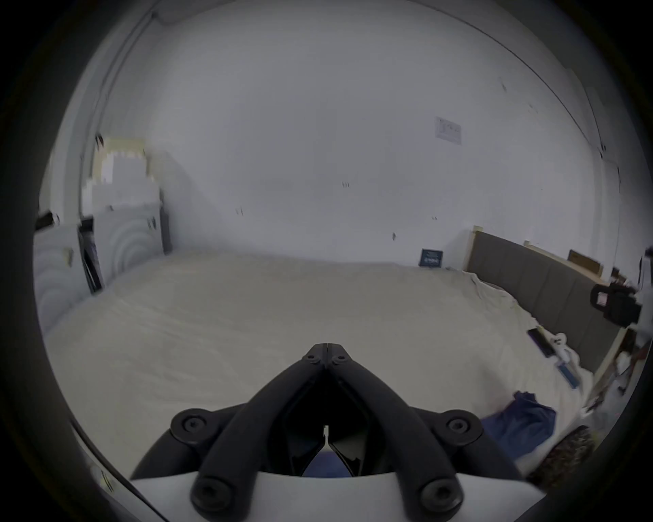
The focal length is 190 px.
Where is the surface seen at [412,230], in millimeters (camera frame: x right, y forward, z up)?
(543, 1142, 195)

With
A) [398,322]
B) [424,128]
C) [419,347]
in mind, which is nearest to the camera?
[419,347]

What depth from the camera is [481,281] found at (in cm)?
91.3

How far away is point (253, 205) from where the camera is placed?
3.585 ft

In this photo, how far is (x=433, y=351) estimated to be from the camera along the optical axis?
1.463 ft

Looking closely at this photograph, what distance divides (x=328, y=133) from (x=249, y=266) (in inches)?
34.14

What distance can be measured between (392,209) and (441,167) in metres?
0.46

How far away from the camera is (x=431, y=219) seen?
1.12m

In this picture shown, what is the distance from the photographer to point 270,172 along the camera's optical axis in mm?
1033

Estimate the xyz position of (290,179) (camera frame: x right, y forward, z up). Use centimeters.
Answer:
(-21.3, 104.9, 48.2)

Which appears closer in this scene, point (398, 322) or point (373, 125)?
point (398, 322)

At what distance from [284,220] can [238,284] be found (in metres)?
0.54

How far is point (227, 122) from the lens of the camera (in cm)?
91.6

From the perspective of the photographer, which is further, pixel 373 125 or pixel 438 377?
pixel 373 125

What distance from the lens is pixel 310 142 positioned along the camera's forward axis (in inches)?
38.64

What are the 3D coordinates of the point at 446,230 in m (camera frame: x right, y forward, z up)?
(0.812, 1.138, 0.213)

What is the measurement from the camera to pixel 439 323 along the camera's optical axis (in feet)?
1.86

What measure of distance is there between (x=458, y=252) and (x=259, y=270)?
1.31 m

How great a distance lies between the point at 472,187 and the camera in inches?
40.78

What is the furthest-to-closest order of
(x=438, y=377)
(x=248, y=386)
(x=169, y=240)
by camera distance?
(x=169, y=240) > (x=438, y=377) > (x=248, y=386)

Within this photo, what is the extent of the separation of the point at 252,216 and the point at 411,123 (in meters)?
1.17

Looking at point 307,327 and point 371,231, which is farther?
point 371,231

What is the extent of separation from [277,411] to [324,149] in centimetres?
117.5
